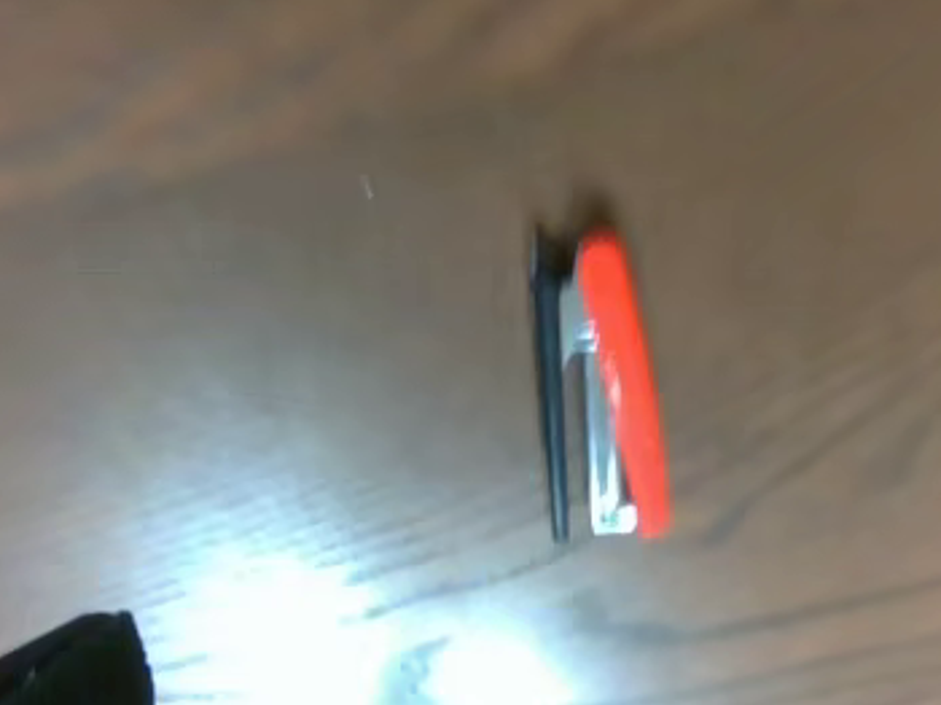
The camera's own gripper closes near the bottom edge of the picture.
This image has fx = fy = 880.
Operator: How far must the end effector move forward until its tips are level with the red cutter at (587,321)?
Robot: 0.193 metres
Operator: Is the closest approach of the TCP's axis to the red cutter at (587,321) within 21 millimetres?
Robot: nope
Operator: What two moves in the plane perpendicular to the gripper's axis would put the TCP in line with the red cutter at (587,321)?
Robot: 0.006 metres right, 0.037 metres down
